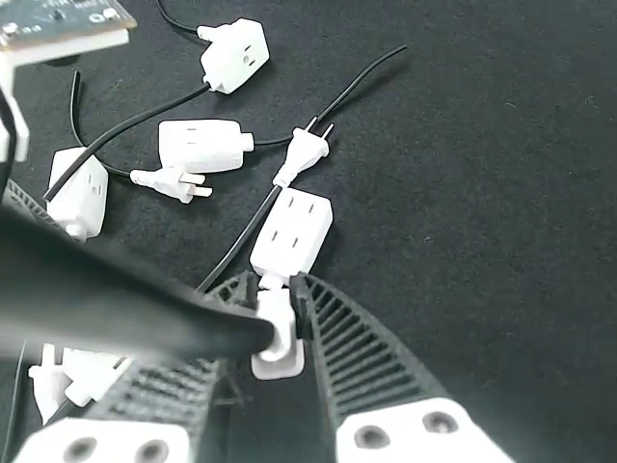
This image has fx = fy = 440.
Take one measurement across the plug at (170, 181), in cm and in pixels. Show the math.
Actual size ~ 1.8 cm
Edges: (166, 195), (175, 168)
Size in the image = sqrt((175 - 166)**2 + (195 - 168)**2) = 28 px
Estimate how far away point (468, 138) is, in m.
0.271
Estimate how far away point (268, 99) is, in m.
0.305
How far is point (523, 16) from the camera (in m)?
0.322
